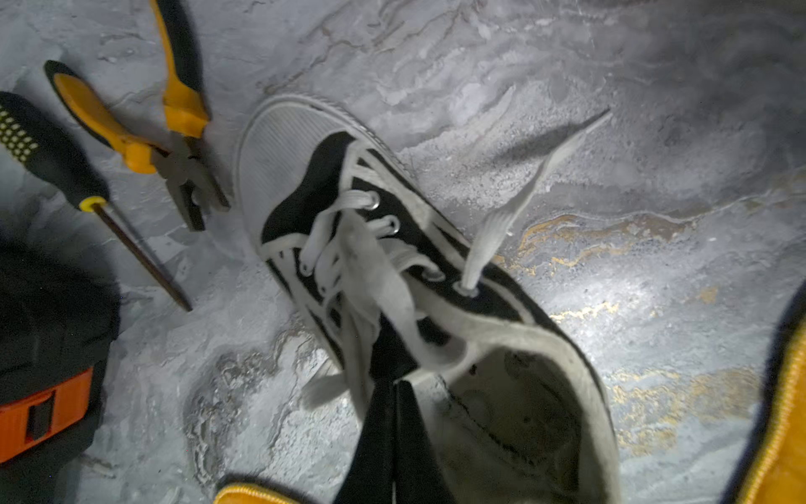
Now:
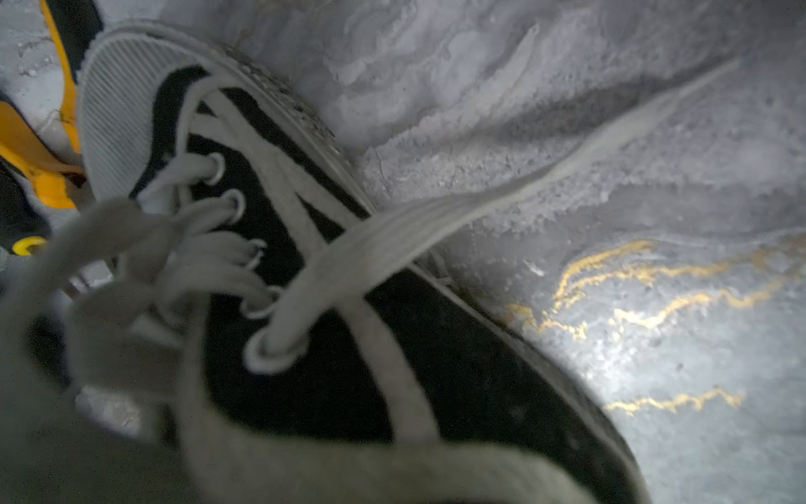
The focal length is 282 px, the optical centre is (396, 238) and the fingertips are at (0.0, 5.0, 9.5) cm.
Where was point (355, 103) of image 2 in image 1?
[397, 118]
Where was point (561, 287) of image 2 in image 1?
[522, 243]
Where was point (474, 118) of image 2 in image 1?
[475, 136]
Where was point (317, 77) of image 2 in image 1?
[371, 97]
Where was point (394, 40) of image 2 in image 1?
[427, 81]
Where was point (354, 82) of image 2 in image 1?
[397, 104]
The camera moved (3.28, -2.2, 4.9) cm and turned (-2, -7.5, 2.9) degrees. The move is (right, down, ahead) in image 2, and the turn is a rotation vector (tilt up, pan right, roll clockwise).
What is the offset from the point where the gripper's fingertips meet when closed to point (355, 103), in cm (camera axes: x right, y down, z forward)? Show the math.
Match in image 1: (397, 118)
Lens distortion: small
Without the rotation = (397, 118) rotated by (2, 7.5, -2.9) degrees = (428, 104)
Disparity in x = 428 - 355 = 73 px
Pixels from centre = 428 - 396 = 32 px
Depth = (focal length * move right - pixels from centre * move ahead) / disparity = (282 * 3.28 - 32 * 4.9) / 73 = (924.96 - 156.8) / 73 = 768.16 / 73 = 10.5 cm
Right of the camera: about -1.5 cm
Down from the camera: about -4.7 cm
From the fingertips = (right, down, depth) - fingertips = (-1.5, -4.7, 10.5) - (0.0, 5.0, 9.5) = (-1.5, -9.7, 1.0) cm
If I closed now, would that point be between the fingertips? no
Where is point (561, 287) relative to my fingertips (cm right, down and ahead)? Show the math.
Match in image 1: (522, 243)
Lens distortion: small
Without the rotation = (522, 243) rotated by (2, 7.5, -2.9) degrees = (569, 225)
Disparity in y = 225 - 287 = -62 px
Pixels from centre = 225 - 238 = -13 px
Depth = (focal length * move down - pixels from centre * move ahead) / disparity = (282 * (-2.2) - (-13) * 4.9) / (-62) = (-620.4 - (-63.7)) / (-62) = -556.7 / (-62) = 9.0 cm
Right of the camera = (x - centre x) * depth / focal length = (561 - 396) * 9.0 / 282 = 5.3 cm
Down from the camera = (y - centre y) * depth / focal length = (287 - 238) * 9.0 / 282 = 1.6 cm
From the fingertips = (right, down, depth) - fingertips = (5.3, 1.6, 9.0) - (0.0, 5.0, 9.5) = (5.3, -3.4, -0.5) cm
If I closed now, would that point be between the fingertips? no
